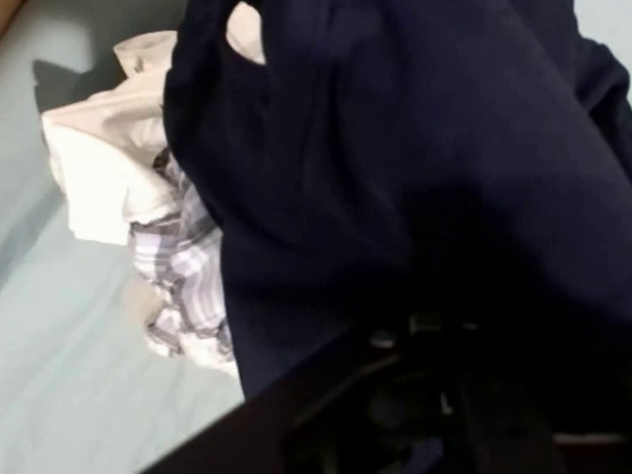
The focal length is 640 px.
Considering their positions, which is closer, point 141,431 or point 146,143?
point 146,143

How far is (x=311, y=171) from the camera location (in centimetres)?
13.3

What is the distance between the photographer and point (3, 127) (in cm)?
49.1

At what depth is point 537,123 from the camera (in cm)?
11.6

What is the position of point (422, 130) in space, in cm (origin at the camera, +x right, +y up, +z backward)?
(2.0, 2.1, -12.1)

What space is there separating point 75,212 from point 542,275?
0.341 meters

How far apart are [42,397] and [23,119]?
0.855 feet

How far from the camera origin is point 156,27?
48.4 centimetres

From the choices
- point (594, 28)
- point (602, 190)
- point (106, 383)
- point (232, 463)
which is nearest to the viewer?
point (232, 463)

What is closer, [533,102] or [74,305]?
[533,102]

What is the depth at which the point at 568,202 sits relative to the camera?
11.4 centimetres

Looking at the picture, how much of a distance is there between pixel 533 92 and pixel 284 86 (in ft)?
0.160

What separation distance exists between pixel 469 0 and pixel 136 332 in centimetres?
52.8

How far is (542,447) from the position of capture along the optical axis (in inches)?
3.27

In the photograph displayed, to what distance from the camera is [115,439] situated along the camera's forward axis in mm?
637

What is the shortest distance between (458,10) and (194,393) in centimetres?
56.1

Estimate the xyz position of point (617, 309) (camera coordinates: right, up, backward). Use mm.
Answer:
(56, -14, -114)

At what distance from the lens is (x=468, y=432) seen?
8.7cm

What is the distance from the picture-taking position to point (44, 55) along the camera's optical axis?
0.474 m

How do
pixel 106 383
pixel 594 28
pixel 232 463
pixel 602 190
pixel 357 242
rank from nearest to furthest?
pixel 232 463 < pixel 602 190 < pixel 357 242 < pixel 594 28 < pixel 106 383

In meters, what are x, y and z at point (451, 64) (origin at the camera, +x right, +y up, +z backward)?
(0.026, 0.033, -0.118)

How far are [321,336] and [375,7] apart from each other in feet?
0.239

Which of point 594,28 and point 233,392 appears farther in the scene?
point 233,392
